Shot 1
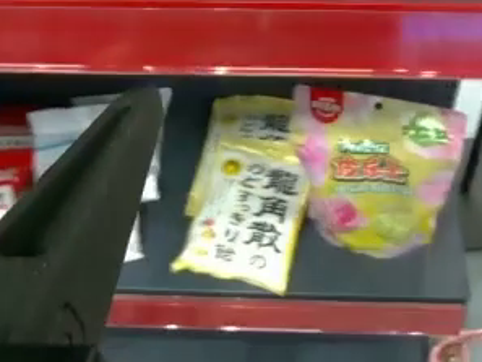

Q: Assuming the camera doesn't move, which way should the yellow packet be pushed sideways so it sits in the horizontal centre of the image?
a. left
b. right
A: a
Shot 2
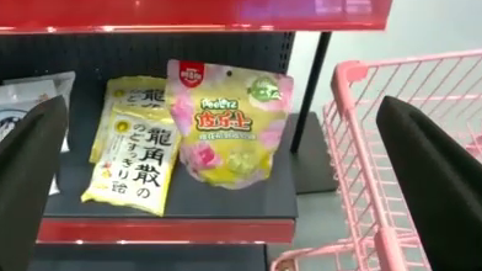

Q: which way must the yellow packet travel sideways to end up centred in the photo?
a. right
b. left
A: a
